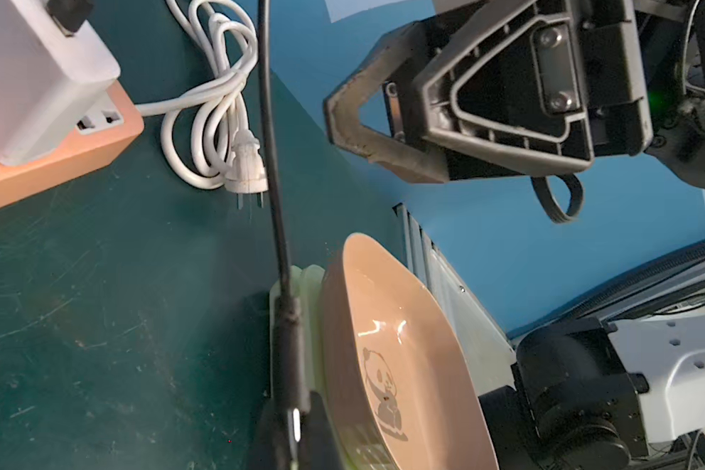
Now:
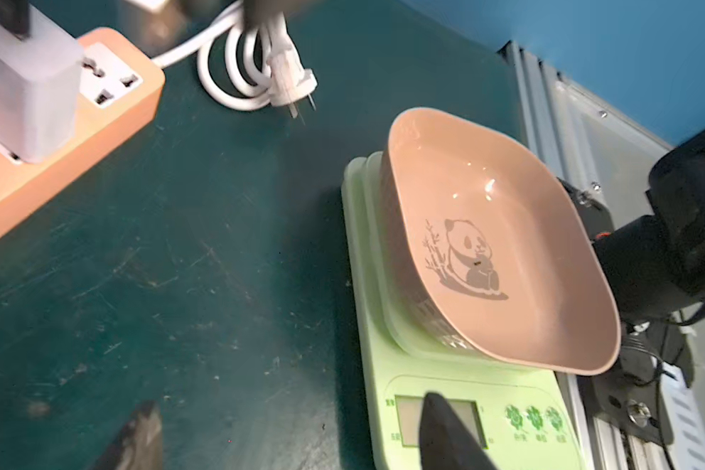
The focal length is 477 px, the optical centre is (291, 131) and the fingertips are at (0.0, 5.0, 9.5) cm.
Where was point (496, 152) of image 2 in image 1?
[412, 297]
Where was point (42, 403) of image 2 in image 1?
out of view
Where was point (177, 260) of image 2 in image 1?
[109, 323]
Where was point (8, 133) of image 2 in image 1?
out of view
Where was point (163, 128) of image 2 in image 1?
[117, 176]
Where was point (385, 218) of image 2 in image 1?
[329, 335]
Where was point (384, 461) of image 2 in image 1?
out of view
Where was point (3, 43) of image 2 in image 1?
[49, 30]
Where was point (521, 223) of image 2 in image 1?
[421, 369]
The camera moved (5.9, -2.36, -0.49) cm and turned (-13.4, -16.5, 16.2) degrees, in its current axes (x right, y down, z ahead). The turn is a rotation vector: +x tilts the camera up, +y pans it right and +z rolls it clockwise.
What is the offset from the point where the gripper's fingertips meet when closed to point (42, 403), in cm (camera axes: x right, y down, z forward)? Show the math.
Match in image 1: out of view, so can't triangulate
Depth ~ 18.6 cm
Right of the camera ~ -9.7 cm
Down from the camera ~ 9.8 cm
From the fingertips = (right, down, depth) - fingertips = (-9.7, 9.8, 18.6) - (0.0, 5.0, 9.5) = (-9.7, 4.8, 9.1) cm
Between the fingers? no
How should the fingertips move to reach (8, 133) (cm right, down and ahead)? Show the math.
Match in image 1: out of view, so can't triangulate
Depth ~ 19.9 cm
Right of the camera = (x - centre x) * depth / focal length = (8 - 291) * 19.9 / 477 = -11.8 cm
Down from the camera = (y - centre y) * depth / focal length = (133 - 131) * 19.9 / 477 = 0.1 cm
From the fingertips = (right, down, depth) - fingertips = (-11.8, 0.1, 19.9) - (0.0, 5.0, 9.5) = (-11.8, -4.9, 10.4) cm
Between the fingers? no
